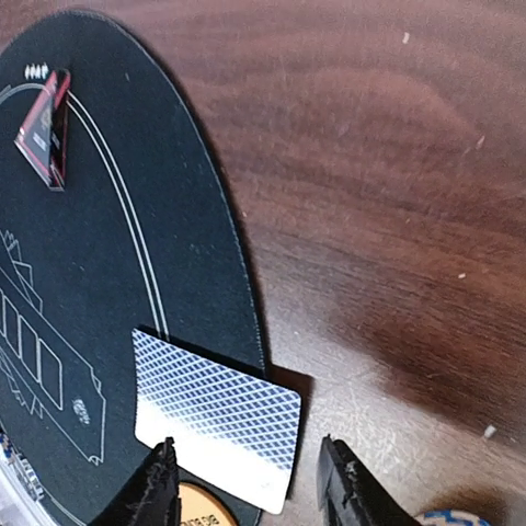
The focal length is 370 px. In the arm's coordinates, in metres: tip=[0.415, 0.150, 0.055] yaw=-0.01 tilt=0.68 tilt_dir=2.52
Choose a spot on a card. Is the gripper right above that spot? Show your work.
Card: pixel (232, 422)
Spot straight below the gripper: (303, 414)
Gap right in the picture ~ -0.030 m
Gap up in the picture ~ -0.010 m
Picture right, in the arm's axes = (cos(yaw), sin(yaw)) = (cos(-0.01), sin(-0.01)) = (1.000, -0.010)
Picture up, in the arm's axes = (-sin(yaw), cos(yaw)) = (0.010, 1.000)
Move = gap right * picture right + gap up * picture up = -0.030 * (1.000, -0.010) + (-0.010) * (0.010, 1.000) = (-0.030, -0.010) m
Target = tip + move = (0.415, 0.150) + (-0.030, -0.010) = (0.385, 0.140) m
Distance to move = sqrt((-0.030)**2 + (-0.010)**2) = 0.032 m
Lined up (within 0.02 m)? 0.032 >= 0.02, so no
